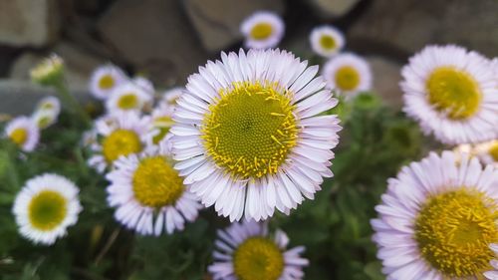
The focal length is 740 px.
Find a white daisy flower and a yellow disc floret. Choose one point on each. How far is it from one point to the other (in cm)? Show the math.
White daisy flower: at (255, 134), depth ≈ 15.9 cm
Yellow disc floret: at (250, 130), depth ≈ 15.9 cm
Difference in the image plane ≈ 0.1 cm
Depth difference = 15.9 - 15.9 = 0.0 cm
Total distance = √(difference in the image plane² + depth difference²) = √(0.1² + 0.0²) = 0.1 cm
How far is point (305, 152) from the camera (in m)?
0.155
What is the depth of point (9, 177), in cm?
21.1
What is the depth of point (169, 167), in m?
0.190
